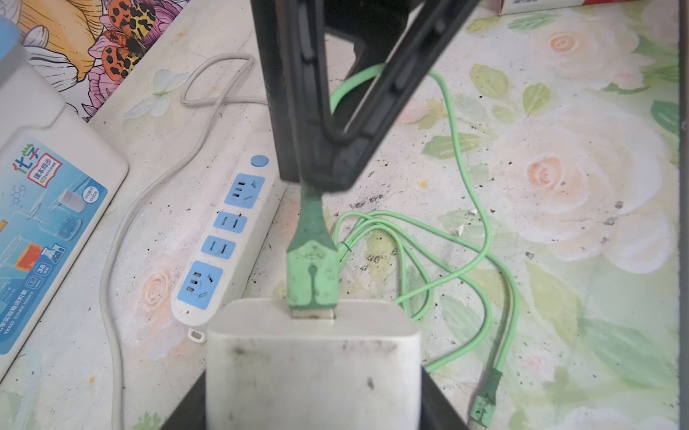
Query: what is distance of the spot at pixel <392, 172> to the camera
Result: 12 in
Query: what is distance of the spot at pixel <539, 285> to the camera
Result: 9 in
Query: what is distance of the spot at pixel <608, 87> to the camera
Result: 11 in
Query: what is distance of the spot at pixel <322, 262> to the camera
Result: 3 in
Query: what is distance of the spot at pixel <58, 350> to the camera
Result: 11 in
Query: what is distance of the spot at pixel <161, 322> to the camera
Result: 11 in
